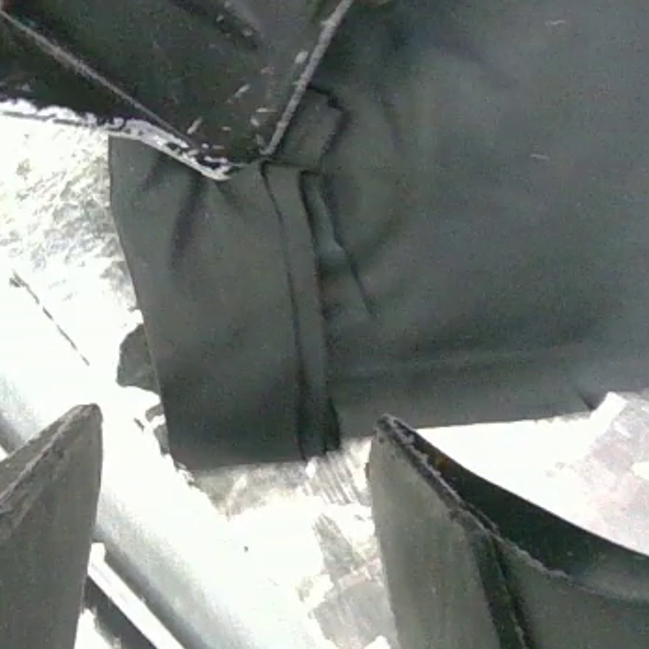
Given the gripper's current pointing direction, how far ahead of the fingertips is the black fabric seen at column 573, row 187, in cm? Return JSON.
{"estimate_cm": 3.6}
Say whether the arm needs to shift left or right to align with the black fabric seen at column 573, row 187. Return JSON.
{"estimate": "right"}
